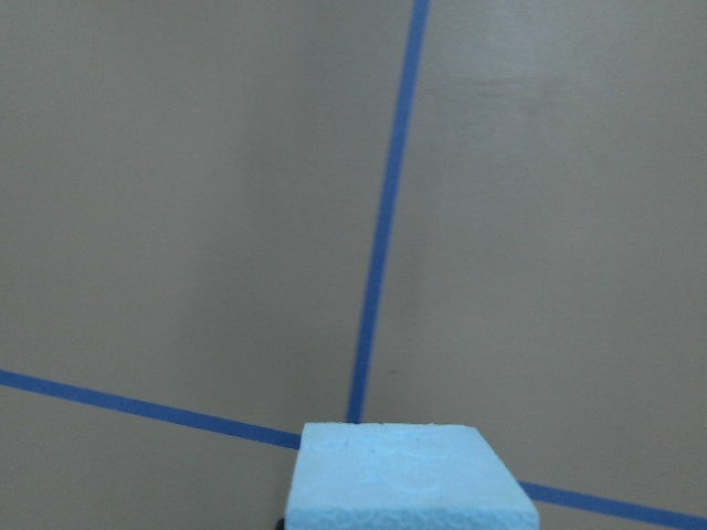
How do the spot at [288, 191] and the spot at [390, 445] compare, which is closer to the camera?

The spot at [390, 445].

